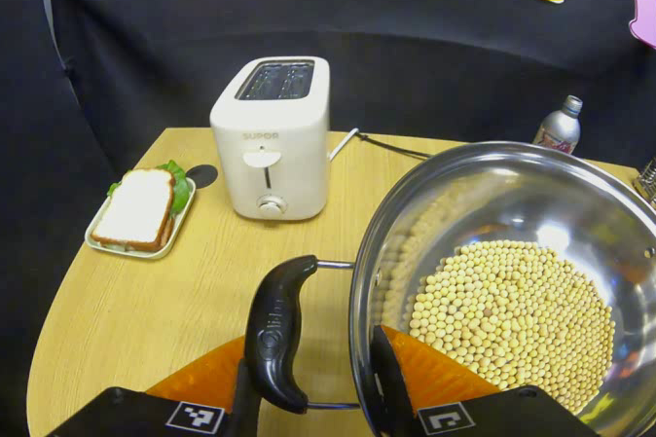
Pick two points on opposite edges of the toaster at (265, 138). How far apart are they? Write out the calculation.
Real size ≈ 11.3 cm
Opposite edges: (214, 138), (326, 138)
Size in pixels = 326 − 214 = 112 px
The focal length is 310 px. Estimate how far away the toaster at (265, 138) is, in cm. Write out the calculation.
Depth = focal length × real size / size in pixels = 310 × 11.3 / 112 = 31.3 cm
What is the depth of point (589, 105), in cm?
51.0
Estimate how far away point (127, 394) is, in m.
0.063
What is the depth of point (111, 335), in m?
0.248
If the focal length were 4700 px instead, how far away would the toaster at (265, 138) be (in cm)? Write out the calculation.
Depth = focal length × real size / size in pixels = 4700 × 11.3 / 112 = 474.2 cm
